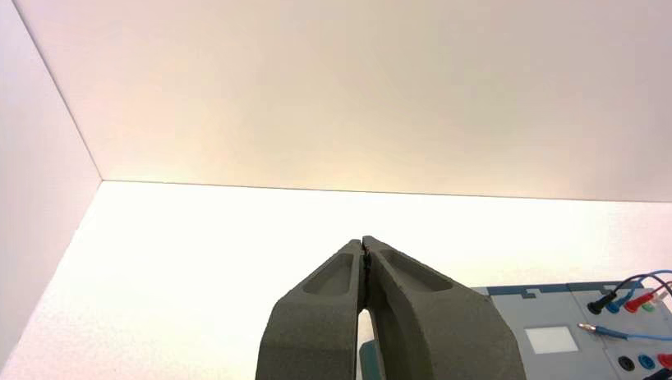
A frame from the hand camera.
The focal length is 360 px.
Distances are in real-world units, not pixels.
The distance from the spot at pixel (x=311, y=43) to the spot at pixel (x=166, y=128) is 23 cm.
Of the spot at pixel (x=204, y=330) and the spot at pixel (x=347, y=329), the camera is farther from the spot at pixel (x=204, y=330).
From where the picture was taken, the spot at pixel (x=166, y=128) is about 48 cm away.
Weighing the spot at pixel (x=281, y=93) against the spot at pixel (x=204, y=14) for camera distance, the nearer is the spot at pixel (x=204, y=14).
